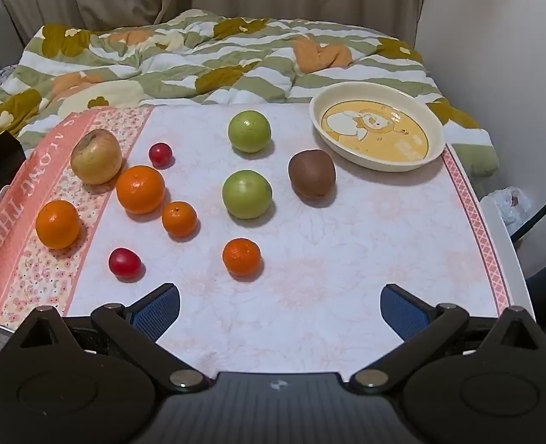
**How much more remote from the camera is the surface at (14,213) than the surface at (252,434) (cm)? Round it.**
29

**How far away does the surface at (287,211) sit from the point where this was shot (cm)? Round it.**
35

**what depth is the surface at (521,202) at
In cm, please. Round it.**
68

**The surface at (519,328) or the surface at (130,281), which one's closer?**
surface at (519,328)

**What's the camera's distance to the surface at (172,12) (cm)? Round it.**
121

